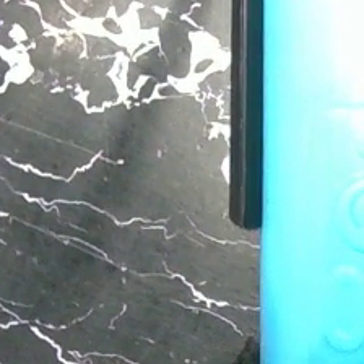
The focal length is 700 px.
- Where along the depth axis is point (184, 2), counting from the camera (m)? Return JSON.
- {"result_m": 0.325}
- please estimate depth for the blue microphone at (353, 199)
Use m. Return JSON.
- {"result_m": 0.096}
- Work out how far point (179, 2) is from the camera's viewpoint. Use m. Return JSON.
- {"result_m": 0.326}
